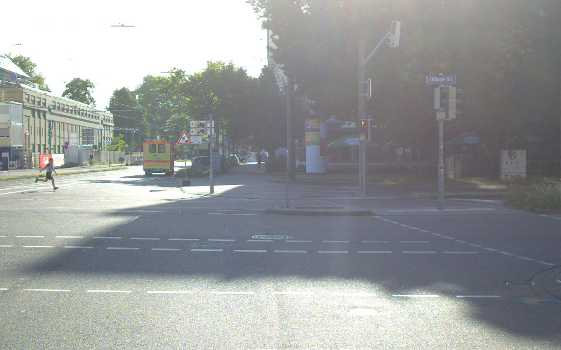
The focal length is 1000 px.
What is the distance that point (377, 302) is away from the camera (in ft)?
36.2

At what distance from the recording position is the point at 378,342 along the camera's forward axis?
342 inches

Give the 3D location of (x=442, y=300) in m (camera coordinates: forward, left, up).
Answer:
(11.26, -1.84, -1.45)

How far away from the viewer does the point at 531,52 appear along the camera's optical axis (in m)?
41.5

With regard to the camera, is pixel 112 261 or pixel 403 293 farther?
pixel 112 261

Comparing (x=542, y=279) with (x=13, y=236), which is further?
(x=13, y=236)

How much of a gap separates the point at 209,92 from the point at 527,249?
61152 mm

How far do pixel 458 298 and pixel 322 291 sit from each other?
1575 mm

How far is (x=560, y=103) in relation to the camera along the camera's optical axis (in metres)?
43.4

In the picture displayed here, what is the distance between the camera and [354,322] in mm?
9749

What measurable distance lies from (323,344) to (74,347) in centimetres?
206

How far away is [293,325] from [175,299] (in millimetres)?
1964

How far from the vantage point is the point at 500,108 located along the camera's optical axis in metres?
45.7

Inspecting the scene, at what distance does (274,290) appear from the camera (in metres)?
11.8

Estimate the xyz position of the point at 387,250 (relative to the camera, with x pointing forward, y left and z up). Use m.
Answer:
(16.72, -1.83, -1.32)

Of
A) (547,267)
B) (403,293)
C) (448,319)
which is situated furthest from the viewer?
(547,267)

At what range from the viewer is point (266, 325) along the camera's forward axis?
936cm

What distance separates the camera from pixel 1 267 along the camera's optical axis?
13.6 metres

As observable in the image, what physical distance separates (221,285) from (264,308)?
6.15 feet

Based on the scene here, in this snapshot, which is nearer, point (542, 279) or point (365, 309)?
point (365, 309)

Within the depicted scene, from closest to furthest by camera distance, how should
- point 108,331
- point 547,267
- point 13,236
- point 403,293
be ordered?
point 108,331, point 403,293, point 547,267, point 13,236

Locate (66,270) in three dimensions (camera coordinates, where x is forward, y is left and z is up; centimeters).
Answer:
(1352, 287, -133)

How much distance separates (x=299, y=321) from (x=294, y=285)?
264 centimetres
